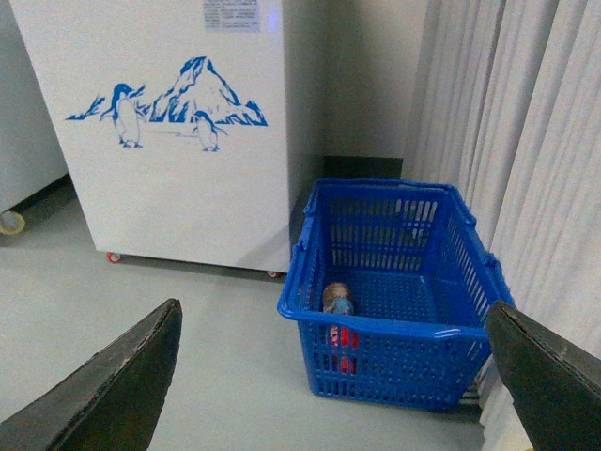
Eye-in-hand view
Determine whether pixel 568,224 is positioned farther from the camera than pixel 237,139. no
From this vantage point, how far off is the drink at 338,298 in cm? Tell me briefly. The distance from the camera to the drink at 338,298 is 77.5 cm.
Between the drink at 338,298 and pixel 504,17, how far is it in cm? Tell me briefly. The real-world distance between pixel 504,17 and the drink at 338,298 is approximately 55.2 cm.
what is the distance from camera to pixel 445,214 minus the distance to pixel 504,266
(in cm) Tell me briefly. The range offset of pixel 445,214 beyond pixel 504,266 is 21.7 cm.
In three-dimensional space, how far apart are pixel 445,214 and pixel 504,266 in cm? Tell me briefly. Measured in 3D, the distance from pixel 445,214 to pixel 504,266 is 23.4 cm.
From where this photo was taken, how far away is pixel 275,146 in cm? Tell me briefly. Measured from the camera, pixel 275,146 is 69.9 cm away.
